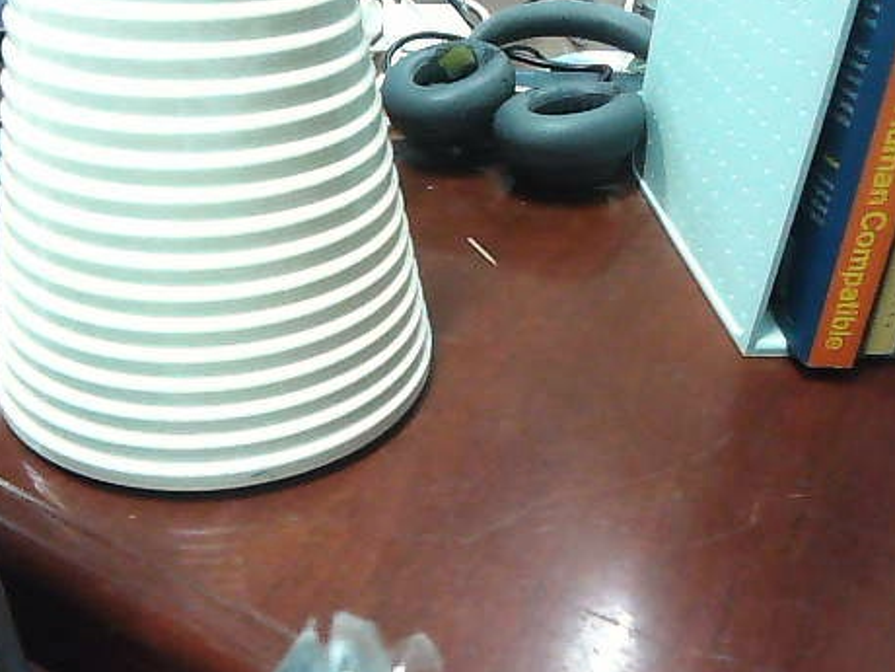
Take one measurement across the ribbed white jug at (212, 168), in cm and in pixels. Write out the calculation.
Real size ≈ 12.5 cm
Edges: (0, 168), (392, 168)
Size in the image = 392 − 0 = 392 px
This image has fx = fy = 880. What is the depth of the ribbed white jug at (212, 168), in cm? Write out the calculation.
Depth = focal length × real size ÷ size in the image = 880 × 12.5 ÷ 392 = 28.1 cm
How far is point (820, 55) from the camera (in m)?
0.32
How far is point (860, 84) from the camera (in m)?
0.31
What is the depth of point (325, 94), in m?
0.27
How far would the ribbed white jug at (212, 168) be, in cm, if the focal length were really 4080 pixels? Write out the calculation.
Depth = focal length × real size ÷ size in the image = 4080 × 12.5 ÷ 392 = 130.1 cm
